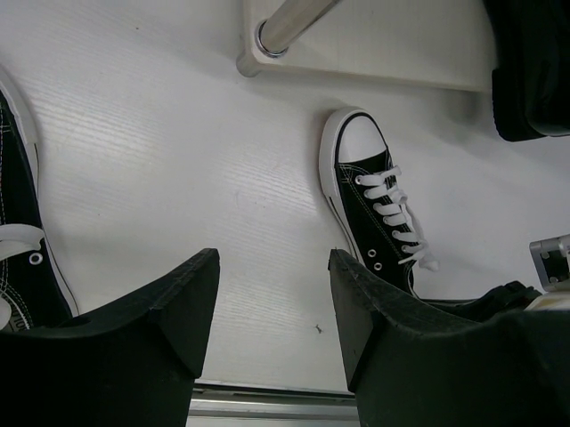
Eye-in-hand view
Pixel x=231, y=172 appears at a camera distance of 0.34 m.
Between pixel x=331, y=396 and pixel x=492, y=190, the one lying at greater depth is pixel x=492, y=190.
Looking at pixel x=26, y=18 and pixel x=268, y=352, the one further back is pixel x=268, y=352.
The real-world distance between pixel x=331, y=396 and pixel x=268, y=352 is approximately 0.11 m.
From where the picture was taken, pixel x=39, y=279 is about 0.25 m away.
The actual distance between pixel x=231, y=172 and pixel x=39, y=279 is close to 0.18 m.
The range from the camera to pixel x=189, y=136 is 0.32 m.
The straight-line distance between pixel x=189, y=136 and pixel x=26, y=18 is 0.15 m.
